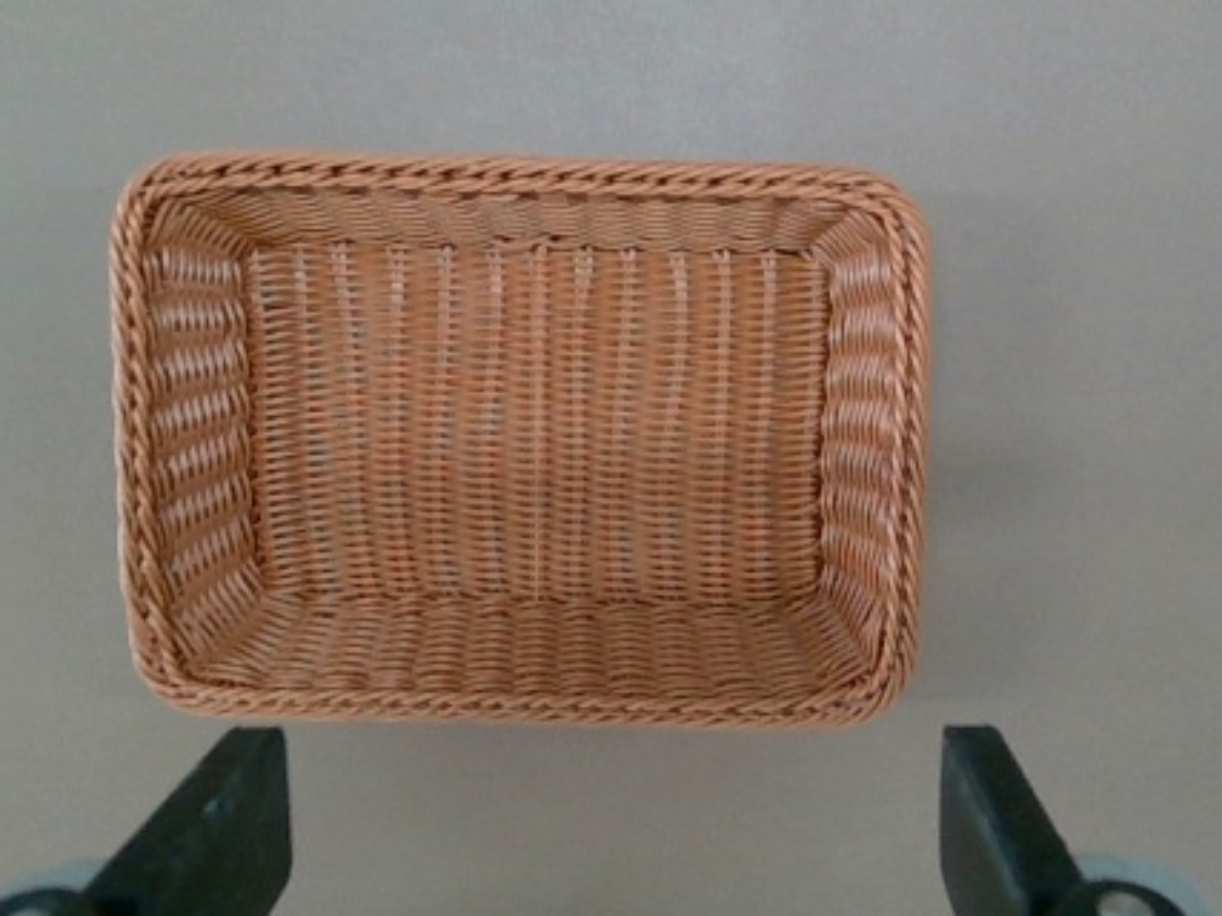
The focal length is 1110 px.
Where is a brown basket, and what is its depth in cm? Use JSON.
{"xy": [496, 436], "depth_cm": 52.5}
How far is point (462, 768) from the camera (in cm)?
54.4
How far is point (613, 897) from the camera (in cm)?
55.1
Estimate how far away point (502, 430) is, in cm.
52.5
